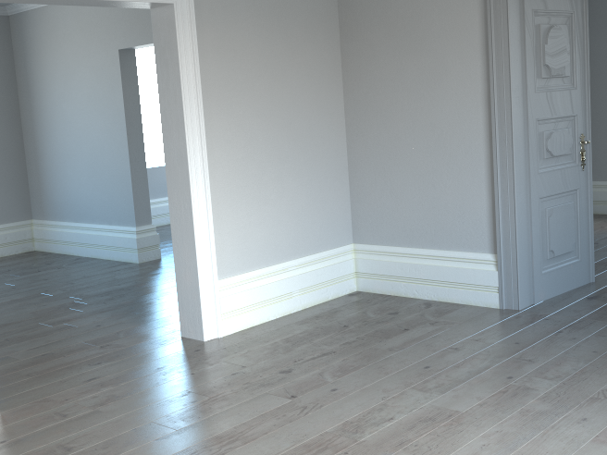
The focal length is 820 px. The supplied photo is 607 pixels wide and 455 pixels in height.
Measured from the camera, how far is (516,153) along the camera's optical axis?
523 centimetres

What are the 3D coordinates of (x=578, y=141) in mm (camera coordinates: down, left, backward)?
(-599, -1901, -5742)

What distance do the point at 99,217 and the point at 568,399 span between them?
5762mm

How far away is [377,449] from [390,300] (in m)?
2.53

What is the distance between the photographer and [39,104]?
8.84m

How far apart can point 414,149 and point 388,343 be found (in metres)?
1.54

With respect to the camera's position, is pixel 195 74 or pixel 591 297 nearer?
pixel 195 74

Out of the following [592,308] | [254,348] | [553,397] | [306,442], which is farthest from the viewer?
[592,308]

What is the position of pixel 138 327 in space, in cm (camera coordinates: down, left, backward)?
(68, 113, -556)

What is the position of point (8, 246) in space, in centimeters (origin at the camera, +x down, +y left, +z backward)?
(21, 330, -906)

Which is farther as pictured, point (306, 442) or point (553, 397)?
point (553, 397)

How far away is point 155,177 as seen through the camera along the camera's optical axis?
34.8 ft

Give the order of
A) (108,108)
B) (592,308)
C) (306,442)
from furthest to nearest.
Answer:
(108,108), (592,308), (306,442)

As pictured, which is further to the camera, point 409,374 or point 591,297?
point 591,297

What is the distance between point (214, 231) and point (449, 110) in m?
1.76

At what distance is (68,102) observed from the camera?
8455 millimetres

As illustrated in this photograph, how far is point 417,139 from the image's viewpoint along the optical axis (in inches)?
224

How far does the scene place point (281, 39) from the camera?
218 inches

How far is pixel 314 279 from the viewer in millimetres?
5832

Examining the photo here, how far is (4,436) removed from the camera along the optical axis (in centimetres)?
377

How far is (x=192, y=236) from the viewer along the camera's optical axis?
503cm

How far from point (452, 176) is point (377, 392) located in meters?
2.01

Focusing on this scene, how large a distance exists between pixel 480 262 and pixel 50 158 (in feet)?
17.3
